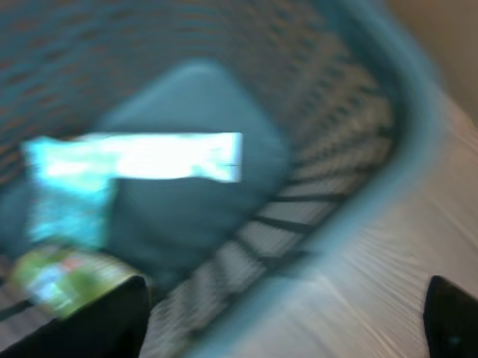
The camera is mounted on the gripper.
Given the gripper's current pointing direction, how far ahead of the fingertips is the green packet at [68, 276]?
195 millimetres

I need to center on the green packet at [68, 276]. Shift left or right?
left

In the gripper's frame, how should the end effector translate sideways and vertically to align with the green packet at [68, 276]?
left 231 millimetres, down 176 millimetres

